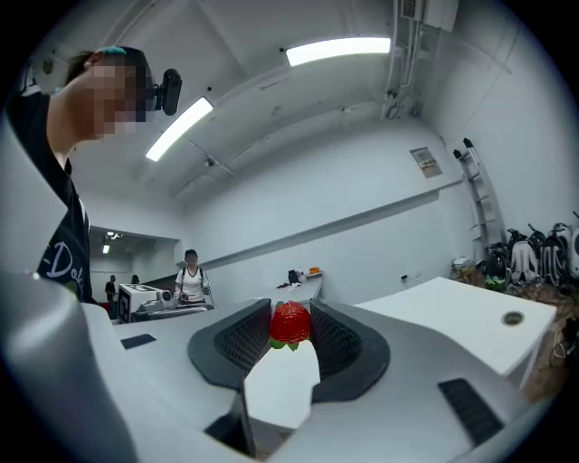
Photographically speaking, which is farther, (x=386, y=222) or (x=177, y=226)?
(x=177, y=226)

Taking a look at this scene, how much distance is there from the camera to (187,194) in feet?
9.088

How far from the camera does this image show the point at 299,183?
218.9 cm

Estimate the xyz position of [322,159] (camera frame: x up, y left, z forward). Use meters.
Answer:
(1.202, -0.549, 2.125)

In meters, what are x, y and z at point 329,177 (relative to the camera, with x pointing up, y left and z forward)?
(0.846, -0.634, 2.054)

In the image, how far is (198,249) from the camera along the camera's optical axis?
2669mm

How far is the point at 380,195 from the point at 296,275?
5.638 feet

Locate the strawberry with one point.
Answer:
[290,323]

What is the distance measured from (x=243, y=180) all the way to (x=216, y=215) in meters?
0.917

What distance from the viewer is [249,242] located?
2326 mm

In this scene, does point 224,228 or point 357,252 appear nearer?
point 357,252

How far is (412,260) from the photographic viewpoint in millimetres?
1591

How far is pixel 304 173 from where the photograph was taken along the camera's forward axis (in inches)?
86.03

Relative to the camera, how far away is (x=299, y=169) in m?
2.219

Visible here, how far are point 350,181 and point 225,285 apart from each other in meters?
2.925

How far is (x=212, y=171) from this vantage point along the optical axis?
7.748 feet

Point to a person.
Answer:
(190,277)

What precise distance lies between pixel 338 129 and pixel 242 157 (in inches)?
74.11

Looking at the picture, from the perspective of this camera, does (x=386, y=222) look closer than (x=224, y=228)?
Yes
